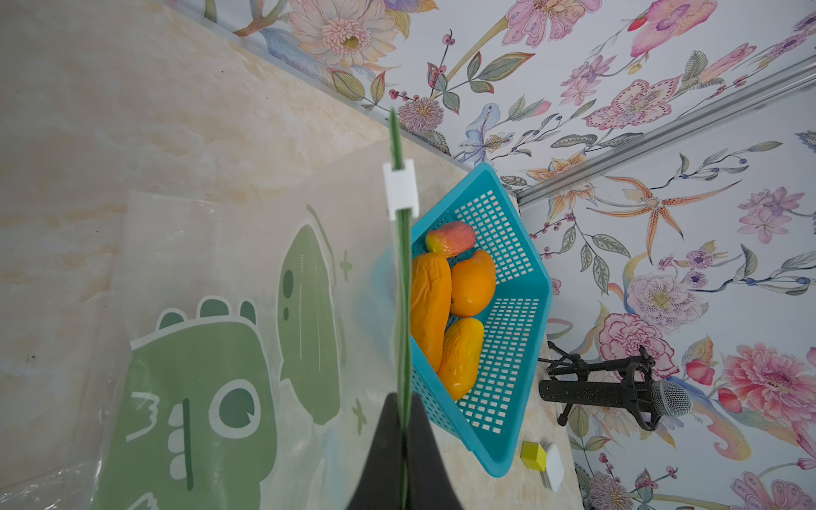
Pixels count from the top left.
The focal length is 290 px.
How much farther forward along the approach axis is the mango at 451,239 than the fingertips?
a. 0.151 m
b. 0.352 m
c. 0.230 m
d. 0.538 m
b

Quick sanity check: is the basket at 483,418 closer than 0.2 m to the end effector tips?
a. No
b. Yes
a

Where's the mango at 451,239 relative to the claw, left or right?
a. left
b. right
b

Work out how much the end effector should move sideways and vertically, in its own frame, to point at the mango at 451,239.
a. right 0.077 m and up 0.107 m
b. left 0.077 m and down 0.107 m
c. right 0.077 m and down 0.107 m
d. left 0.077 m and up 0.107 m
c

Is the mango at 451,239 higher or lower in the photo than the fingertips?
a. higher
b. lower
a

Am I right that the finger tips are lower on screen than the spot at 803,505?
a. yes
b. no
b

